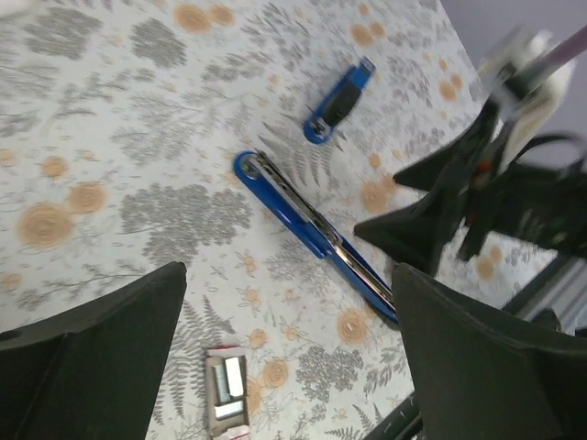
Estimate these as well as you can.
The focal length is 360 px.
The distance from the camera to the spot at column 353, row 298 comes out to 427mm.
Looking at the spot at column 373, row 46 and the spot at column 378, row 345, what sits nearer the lens is the spot at column 378, row 345.
Of the spot at column 466, row 364 and the spot at column 218, row 275, nearest the camera position is the spot at column 466, row 364.
As the crow flies, the spot at column 378, row 345 to the spot at column 353, row 298 is 64mm.
The z-distance from the camera to the spot at column 254, row 382 is 353mm.
The photo places the spot at column 53, row 412 at a depth of 69mm.
